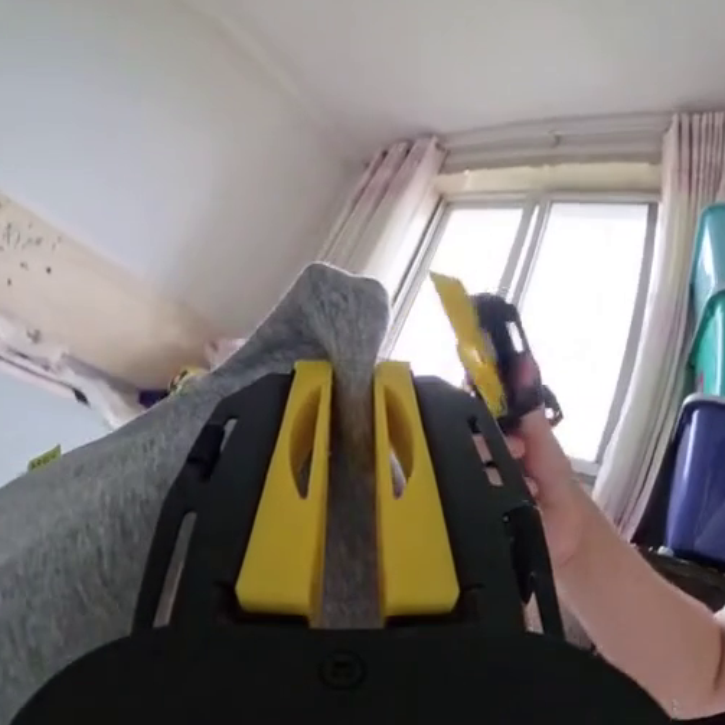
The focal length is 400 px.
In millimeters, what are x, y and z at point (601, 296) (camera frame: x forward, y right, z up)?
(1766, 1175, 318)

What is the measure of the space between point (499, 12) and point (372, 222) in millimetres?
1417

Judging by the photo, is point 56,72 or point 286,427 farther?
point 56,72

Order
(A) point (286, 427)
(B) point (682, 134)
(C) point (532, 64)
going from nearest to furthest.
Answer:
(A) point (286, 427), (B) point (682, 134), (C) point (532, 64)

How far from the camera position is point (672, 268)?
1.200 meters

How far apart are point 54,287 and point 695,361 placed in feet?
8.873

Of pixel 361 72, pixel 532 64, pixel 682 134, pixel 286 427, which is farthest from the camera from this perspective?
pixel 361 72

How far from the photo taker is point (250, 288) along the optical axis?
2569 millimetres

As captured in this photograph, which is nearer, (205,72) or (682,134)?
(682,134)

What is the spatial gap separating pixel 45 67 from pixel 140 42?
22.75 inches

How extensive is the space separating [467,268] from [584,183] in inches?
33.77

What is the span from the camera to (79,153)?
1629 millimetres

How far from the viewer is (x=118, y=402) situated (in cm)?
161.3

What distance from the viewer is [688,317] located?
111.7 centimetres

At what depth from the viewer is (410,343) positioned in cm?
237.2

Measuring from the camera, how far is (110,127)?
67.00 inches

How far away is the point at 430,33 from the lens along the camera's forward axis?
171.4cm

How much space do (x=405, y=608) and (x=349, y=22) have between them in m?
2.611

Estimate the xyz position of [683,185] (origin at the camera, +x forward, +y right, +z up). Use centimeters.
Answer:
(125.9, 133.7, 72.0)

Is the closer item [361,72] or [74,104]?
[74,104]

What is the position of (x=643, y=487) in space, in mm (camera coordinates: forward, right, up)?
(1016, 848, -381)

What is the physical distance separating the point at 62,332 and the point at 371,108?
7.756ft

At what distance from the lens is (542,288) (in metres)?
1.984
